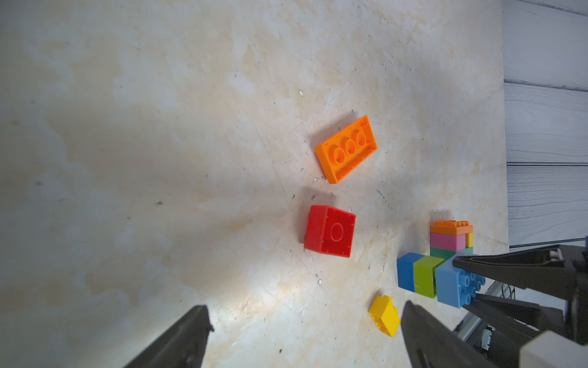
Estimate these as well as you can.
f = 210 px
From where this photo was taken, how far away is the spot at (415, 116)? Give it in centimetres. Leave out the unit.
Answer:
26.1
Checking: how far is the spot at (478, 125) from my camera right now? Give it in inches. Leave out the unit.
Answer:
16.1
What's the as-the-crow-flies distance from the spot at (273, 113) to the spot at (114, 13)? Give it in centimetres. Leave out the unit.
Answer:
8.8
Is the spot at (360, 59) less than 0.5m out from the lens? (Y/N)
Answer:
Y.
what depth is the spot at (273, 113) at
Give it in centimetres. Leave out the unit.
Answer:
14.5
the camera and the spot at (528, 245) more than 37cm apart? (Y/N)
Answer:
Y.
